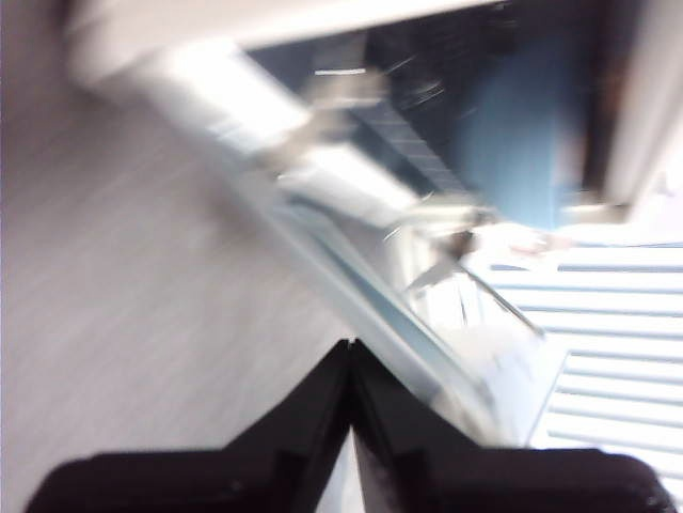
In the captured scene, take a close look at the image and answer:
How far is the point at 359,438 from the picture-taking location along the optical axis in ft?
0.358

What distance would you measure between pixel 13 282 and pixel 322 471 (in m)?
0.139

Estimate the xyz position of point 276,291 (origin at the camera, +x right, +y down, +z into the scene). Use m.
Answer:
(-0.046, 0.021, 0.304)

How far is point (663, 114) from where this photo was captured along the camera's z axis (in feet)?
0.583

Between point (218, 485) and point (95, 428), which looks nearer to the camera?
point (218, 485)

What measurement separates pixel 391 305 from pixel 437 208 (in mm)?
208

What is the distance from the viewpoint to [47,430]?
0.586 ft

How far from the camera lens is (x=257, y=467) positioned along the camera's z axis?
5.5 cm

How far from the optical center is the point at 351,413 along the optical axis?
0.376ft

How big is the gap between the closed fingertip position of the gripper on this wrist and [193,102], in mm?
126

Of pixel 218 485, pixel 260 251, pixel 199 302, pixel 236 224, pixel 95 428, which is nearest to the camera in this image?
pixel 218 485

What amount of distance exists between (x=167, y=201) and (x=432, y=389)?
151mm

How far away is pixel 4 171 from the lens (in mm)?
162

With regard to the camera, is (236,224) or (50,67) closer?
(50,67)

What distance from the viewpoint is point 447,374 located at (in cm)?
15.7

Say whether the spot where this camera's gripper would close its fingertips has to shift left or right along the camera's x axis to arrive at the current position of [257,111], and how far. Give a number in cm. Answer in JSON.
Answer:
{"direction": "left", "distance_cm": 3.9}

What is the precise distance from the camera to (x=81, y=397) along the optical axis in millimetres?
190

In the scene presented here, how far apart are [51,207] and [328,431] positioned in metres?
0.145

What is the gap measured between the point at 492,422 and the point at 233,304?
0.150 metres

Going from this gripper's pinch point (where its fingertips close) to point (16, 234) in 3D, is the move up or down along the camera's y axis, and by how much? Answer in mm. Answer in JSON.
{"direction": "up", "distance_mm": 37}

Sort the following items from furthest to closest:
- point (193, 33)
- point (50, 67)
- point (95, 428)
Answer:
point (95, 428) > point (50, 67) > point (193, 33)

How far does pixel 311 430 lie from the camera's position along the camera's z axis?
0.085m

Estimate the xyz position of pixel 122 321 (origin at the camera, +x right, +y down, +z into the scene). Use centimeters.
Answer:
(-9.6, 2.7, 20.5)

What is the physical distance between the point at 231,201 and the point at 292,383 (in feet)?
0.440

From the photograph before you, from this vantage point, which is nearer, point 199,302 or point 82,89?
point 82,89

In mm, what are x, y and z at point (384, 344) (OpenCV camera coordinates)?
(10, 26, 142)

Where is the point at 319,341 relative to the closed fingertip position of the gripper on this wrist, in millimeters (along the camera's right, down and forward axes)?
(-23, 32, 232)
